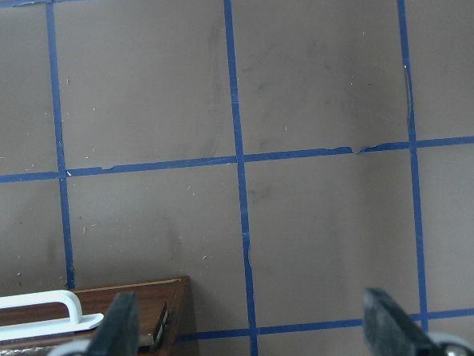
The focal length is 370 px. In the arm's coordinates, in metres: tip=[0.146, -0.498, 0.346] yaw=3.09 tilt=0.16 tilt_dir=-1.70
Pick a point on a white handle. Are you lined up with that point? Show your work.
White handle: pixel (76, 323)
Spot straight below the gripper: (229, 221)
Error right in the image ~ -0.160 m
Error up in the image ~ -0.086 m
Image right, in the arm's axes = (cos(yaw), sin(yaw)) = (cos(3.09), sin(3.09)) = (-0.999, 0.052)
Image up, in the arm's axes = (-sin(yaw), cos(yaw)) = (-0.052, -0.999)
Move = error right * image right + error up * image up = -0.160 * (-0.999, 0.052) + (-0.086) * (-0.052, -0.999) = (0.164, 0.078) m
Goal = tip + move = (0.146, -0.498) + (0.164, 0.078) = (0.310, -0.420) m
Distance to move = sqrt(0.164**2 + 0.078**2) = 0.182 m
Lined up (within 0.02 m)? 0.182 >= 0.02, so no
